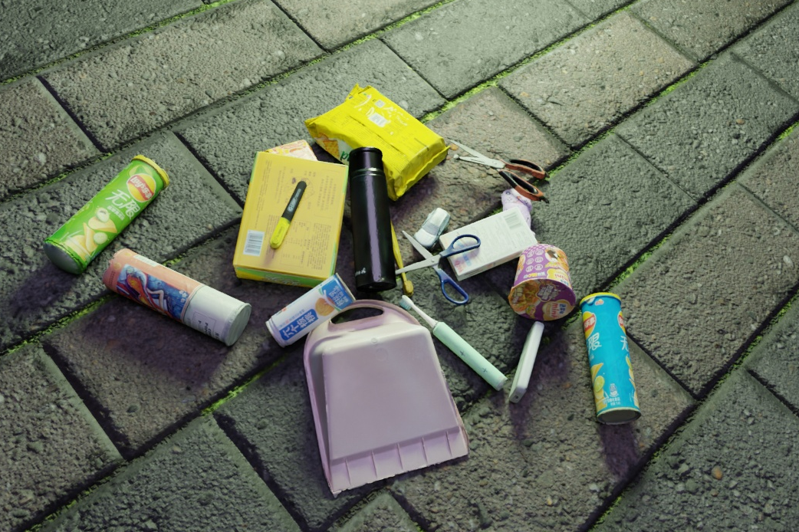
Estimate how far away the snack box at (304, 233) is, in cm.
117.0
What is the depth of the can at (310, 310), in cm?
109.7
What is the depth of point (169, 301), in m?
1.045
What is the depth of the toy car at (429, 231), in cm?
126.8
